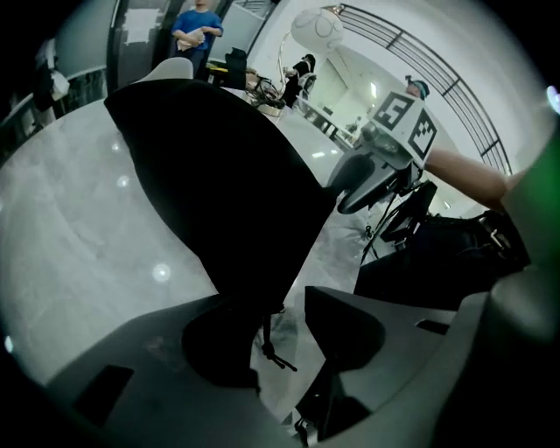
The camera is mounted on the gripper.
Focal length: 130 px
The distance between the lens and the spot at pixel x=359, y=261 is 204 mm.
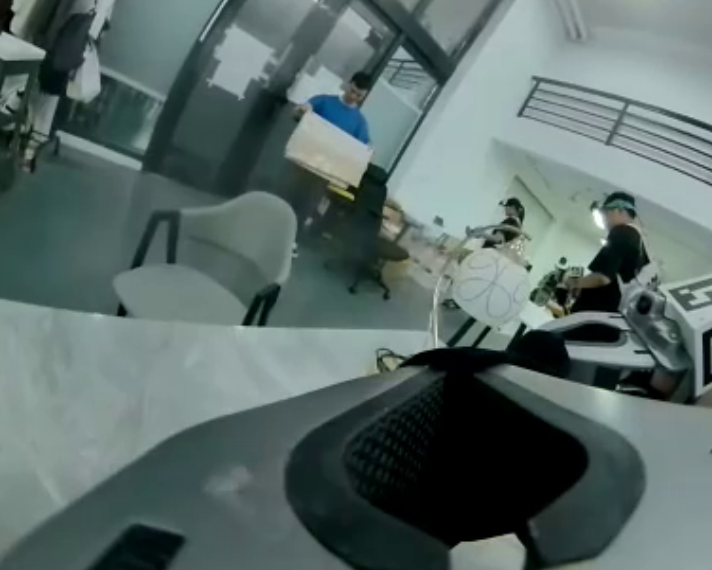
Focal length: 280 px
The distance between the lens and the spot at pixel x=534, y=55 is 2836 mm.
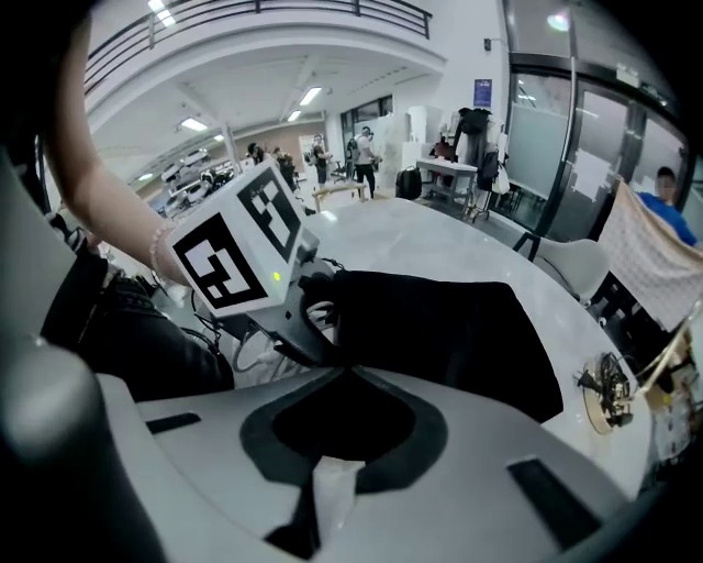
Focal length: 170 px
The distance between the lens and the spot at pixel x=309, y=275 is 168 mm.
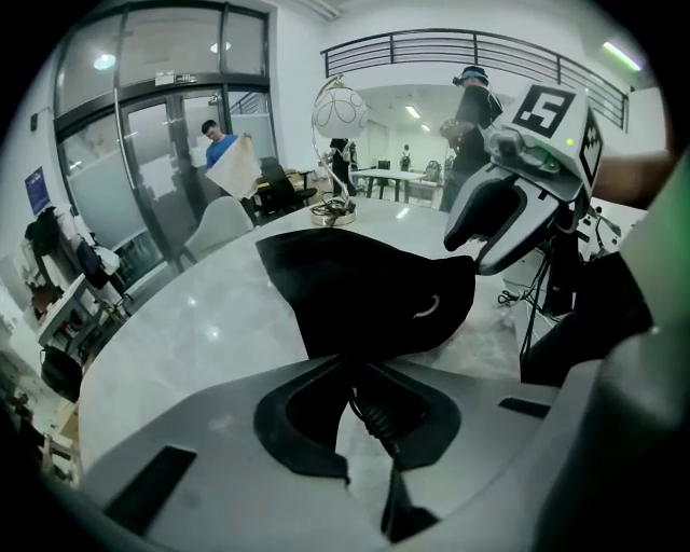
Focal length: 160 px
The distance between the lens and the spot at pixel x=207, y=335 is 193 mm.
